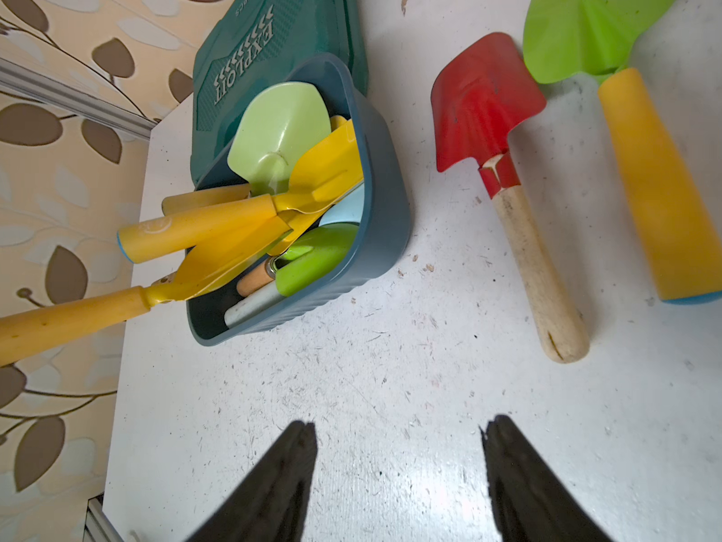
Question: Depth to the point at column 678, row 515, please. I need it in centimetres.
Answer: 12

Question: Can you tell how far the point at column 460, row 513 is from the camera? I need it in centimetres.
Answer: 19

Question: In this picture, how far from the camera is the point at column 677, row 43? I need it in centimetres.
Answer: 13

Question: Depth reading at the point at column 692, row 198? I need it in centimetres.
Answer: 11

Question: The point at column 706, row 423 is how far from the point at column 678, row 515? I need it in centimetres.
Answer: 4

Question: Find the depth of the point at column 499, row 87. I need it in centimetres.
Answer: 17

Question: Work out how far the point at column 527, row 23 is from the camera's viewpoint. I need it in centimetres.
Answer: 17

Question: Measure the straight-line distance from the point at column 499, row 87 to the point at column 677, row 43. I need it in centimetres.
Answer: 9

